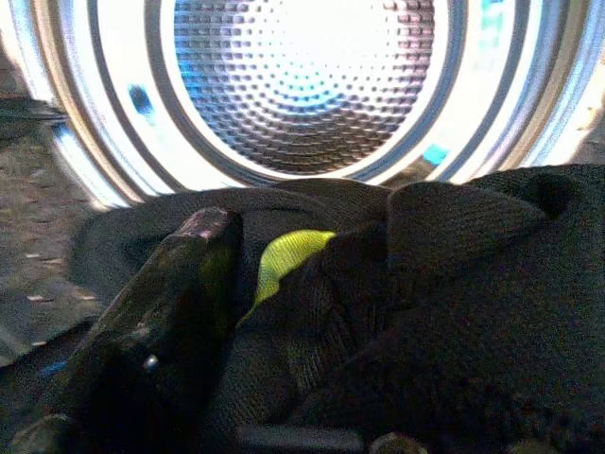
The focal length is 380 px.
The camera sees the drum located at (x=302, y=85) at a depth of 45.4 centimeters.
The range from the camera to the spot at pixel (x=126, y=188) is 44.7 centimeters.
The spot at pixel (x=561, y=81) has a depth from the camera of 38.2 centimeters.
From the lens, the dark garment located at (x=453, y=312) is about 5.6 centimeters away.
Weighing the spot at pixel (x=429, y=235) against the spot at pixel (x=332, y=31) for camera distance, the nearer is the spot at pixel (x=429, y=235).
